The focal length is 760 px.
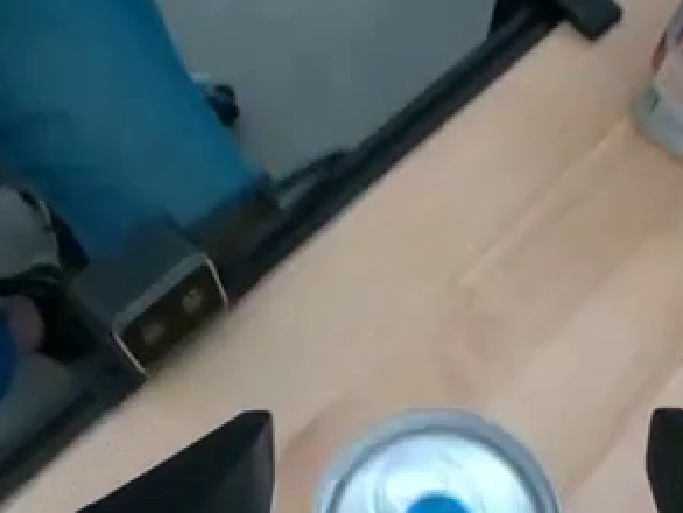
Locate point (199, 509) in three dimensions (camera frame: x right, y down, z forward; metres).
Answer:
(-0.014, 0.025, 0.075)

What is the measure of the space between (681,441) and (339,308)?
22.6 centimetres

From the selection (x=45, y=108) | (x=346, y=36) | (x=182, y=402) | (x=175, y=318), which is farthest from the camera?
(x=346, y=36)

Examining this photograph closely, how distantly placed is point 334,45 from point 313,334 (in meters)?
1.163

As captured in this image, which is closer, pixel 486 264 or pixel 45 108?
pixel 486 264

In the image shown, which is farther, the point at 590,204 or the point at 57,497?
the point at 590,204

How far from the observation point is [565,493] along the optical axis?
0.913ft

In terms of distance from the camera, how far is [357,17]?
143.0 cm

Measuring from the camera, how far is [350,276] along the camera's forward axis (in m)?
0.321

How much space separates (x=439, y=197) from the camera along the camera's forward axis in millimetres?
337

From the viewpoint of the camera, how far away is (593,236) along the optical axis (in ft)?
1.074

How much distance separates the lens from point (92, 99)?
0.549m

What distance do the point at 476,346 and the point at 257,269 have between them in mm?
96

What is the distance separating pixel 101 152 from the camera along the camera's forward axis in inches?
21.55

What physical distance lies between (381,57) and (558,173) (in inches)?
42.92

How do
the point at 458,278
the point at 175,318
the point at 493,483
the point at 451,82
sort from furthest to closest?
1. the point at 451,82
2. the point at 458,278
3. the point at 175,318
4. the point at 493,483

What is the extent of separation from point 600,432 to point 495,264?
0.082 meters

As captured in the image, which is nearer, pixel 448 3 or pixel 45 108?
pixel 45 108

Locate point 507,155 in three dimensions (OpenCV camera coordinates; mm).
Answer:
(77, -46, 347)

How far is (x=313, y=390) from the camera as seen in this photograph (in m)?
0.298

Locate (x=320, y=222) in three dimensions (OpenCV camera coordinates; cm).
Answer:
(-0.8, -1.4, 33.1)

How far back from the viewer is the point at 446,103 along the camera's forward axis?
35.9 centimetres

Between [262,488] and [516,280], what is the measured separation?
0.240 metres
